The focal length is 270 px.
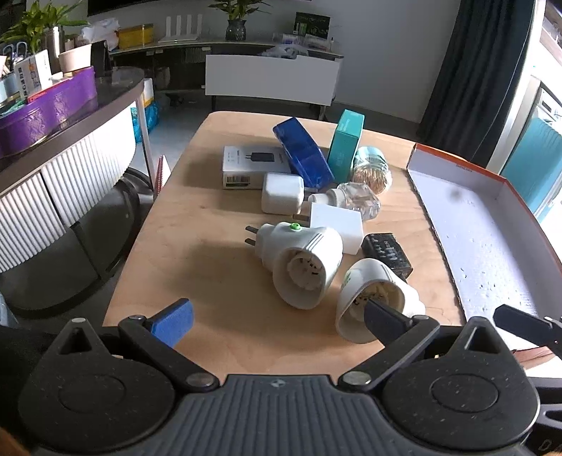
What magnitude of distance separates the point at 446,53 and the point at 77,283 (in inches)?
79.74

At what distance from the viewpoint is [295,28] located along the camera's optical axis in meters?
1.14

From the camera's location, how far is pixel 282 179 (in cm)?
26.0

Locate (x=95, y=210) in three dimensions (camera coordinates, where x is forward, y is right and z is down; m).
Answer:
(0.723, -0.617, -0.065)

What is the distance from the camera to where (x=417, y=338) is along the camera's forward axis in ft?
0.25

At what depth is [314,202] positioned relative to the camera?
0.802ft

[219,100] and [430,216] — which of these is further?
[219,100]

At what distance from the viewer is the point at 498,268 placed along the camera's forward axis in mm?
248

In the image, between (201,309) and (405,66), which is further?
(405,66)

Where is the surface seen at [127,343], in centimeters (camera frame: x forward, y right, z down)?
(7.7, -5.5, 4.1)

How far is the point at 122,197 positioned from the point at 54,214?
1.560 feet

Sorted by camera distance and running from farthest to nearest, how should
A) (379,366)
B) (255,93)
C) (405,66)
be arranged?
(405,66), (255,93), (379,366)

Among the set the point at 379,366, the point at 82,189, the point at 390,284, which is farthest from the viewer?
the point at 82,189

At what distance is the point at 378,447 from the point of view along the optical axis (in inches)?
1.38

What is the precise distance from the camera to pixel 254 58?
0.94m

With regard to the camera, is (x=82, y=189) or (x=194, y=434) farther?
(x=82, y=189)

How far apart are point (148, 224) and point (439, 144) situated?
1.51 meters

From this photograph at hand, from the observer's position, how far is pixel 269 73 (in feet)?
3.29

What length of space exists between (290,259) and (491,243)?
0.30 metres

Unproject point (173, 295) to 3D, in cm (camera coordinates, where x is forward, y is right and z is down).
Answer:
(18.4, -8.2, 5.0)

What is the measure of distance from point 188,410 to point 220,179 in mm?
269

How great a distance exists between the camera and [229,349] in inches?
6.40

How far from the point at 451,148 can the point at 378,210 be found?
129.5 centimetres
